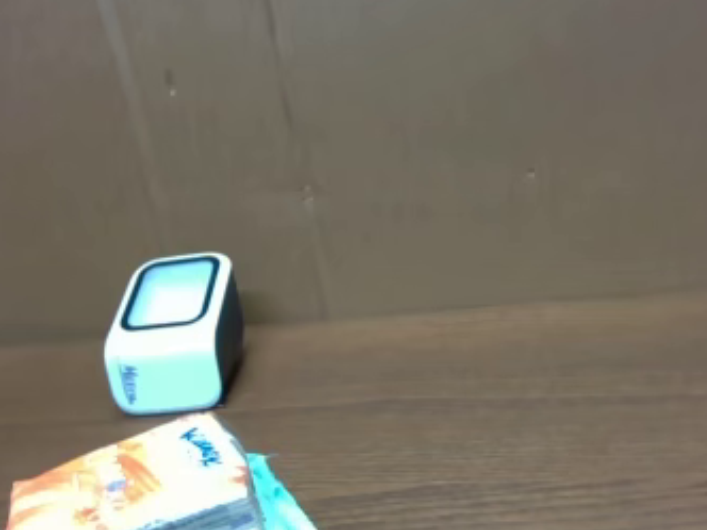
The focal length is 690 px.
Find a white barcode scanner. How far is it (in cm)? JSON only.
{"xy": [173, 345], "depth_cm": 50.8}
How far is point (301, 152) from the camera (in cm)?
58.3
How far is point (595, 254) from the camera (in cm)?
57.2
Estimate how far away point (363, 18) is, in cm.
52.5
